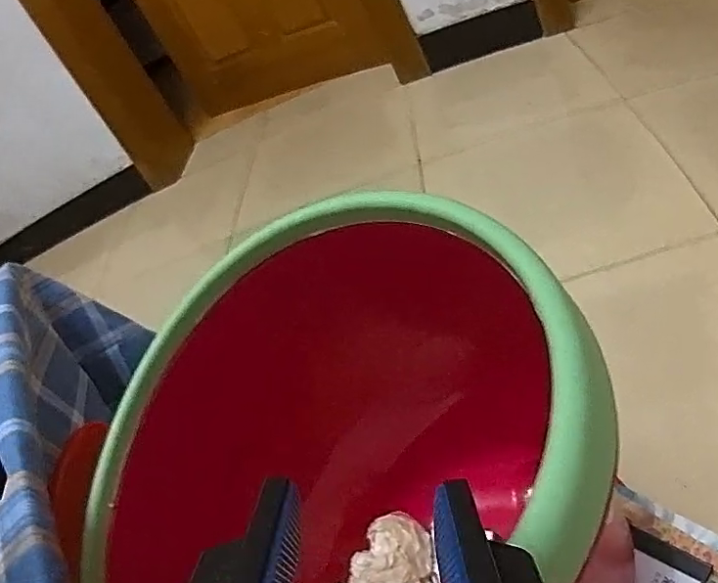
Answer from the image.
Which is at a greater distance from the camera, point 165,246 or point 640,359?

When point 165,246 and point 640,359 are compared by camera distance, the farther is point 165,246.

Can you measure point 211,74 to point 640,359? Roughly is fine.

Point 211,74 and point 640,359 are 6 ft apart.

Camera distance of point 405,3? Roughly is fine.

Measured from the camera, point 405,3 is 5 ft away.

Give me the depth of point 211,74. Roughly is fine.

The depth at point 211,74 is 7 ft.

